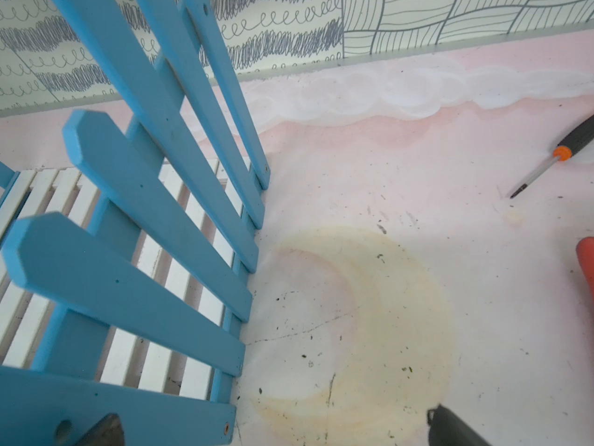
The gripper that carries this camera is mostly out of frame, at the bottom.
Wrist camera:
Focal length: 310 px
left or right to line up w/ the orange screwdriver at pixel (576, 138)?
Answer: Right
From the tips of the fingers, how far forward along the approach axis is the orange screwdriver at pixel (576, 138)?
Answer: 17.6 cm
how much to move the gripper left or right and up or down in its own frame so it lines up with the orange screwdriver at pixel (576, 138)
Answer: Right: 21.9 cm and up: 5.4 cm
